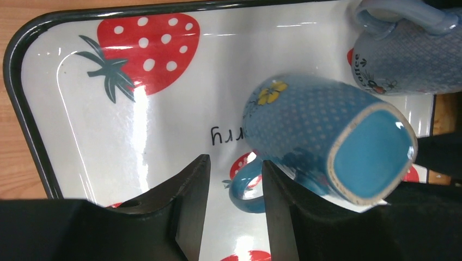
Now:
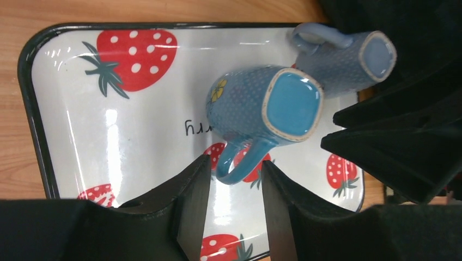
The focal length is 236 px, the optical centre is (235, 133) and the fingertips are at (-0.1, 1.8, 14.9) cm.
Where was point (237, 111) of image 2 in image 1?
[285, 138]
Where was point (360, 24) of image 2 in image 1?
out of view
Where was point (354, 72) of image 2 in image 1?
[453, 71]
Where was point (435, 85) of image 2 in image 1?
out of view
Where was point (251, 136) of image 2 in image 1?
[296, 166]
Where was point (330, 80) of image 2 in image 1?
[408, 78]
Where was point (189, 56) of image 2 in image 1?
[215, 45]
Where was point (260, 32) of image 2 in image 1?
[309, 8]
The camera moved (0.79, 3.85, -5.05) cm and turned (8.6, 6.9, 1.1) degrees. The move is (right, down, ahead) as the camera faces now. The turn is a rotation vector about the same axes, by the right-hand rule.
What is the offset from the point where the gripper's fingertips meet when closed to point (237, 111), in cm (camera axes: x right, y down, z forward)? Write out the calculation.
In image 1: (285, 138)
Lens distortion: small
Without the rotation = (285, 138) rotated by (-8.6, -6.9, -1.1) degrees = (257, 173)
Disparity in y = 173 - 111 = 62 px
Pixels from centre = 173 - 133 = 40 px
Depth = (focal length × move down - pixels from centre × move ahead) / disparity = (236 × 3.85 - 40 × (-5.05)) / 62 = (908.6 - (-202)) / 62 = 1110.6 / 62 = 17.9 cm
Right of the camera = (x - centre x) × depth / focal length = (237 - 235) × 17.9 / 236 = 0.2 cm
Down from the camera = (y - centre y) × depth / focal length = (111 - 133) × 17.9 / 236 = -1.7 cm
From the fingertips = (right, down, depth) - fingertips = (0.2, -1.7, 17.9) - (-0.1, 1.8, 14.9) = (0.3, -3.5, 3.0) cm
Would the fingertips close on that exact spot? no
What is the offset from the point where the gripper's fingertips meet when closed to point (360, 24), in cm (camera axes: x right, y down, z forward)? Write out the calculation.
In image 1: out of view, so can't triangulate
Depth by eye ≈ 25.6 cm
Right of the camera ≈ 13.8 cm
Down from the camera ≈ -12.0 cm
From the fingertips = (right, down, depth) - fingertips = (13.8, -12.0, 25.6) - (-0.1, 1.8, 14.9) = (13.9, -13.8, 10.7) cm
Would the fingertips close on that exact spot? no
